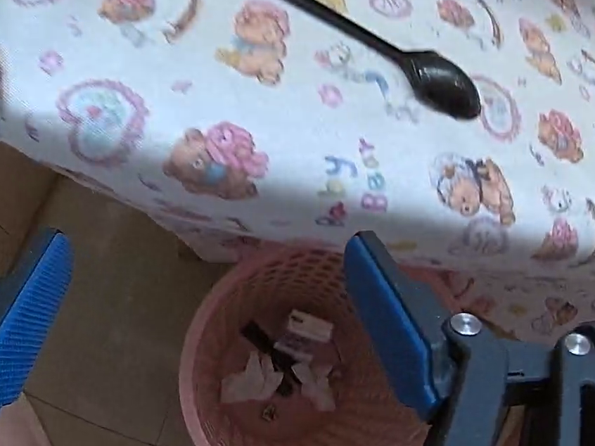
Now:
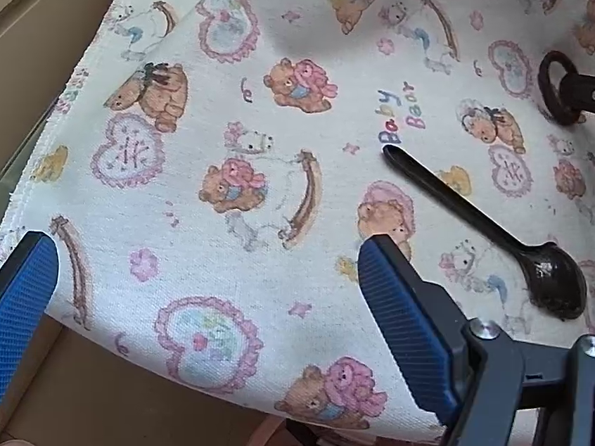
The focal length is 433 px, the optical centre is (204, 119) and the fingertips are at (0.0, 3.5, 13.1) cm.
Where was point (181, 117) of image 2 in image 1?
out of view
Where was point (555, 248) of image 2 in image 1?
[438, 56]
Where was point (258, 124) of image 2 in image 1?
out of view
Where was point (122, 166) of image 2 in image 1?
out of view
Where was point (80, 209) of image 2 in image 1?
[1, 27]
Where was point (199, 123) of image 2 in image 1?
out of view
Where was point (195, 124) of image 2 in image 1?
out of view
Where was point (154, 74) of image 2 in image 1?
out of view
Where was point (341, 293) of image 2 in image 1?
[219, 74]
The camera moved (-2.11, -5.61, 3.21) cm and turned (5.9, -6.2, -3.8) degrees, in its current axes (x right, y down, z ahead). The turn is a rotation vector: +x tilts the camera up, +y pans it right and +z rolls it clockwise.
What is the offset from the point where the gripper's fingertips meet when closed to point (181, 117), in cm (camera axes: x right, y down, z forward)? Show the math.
In image 1: out of view, so can't triangulate
Depth by eye ≈ 16.0 cm
Right of the camera = (x - centre x) * depth / focal length = (181 - 204) * 16.0 / 433 = -0.8 cm
Down from the camera = (y - centre y) * depth / focal length = (117 - 119) * 16.0 / 433 = -0.1 cm
From the fingertips = (right, down, depth) - fingertips = (-0.8, -0.1, 16.0) - (0.0, 3.5, 13.1) = (-0.8, -3.6, 2.9) cm
If I closed now, would that point be between the fingertips? no
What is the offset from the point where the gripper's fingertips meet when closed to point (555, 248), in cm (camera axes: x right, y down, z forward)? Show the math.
In image 1: (438, 56)
Lens distortion: too large to triangulate
Depth by eye ≈ 12.5 cm
Right of the camera ≈ 14.1 cm
Down from the camera ≈ 5.2 cm
From the fingertips = (right, down, depth) - fingertips = (14.1, 5.2, 12.5) - (0.0, 3.5, 13.1) = (14.1, 1.7, -0.6) cm
If I closed now, would that point be between the fingertips? no
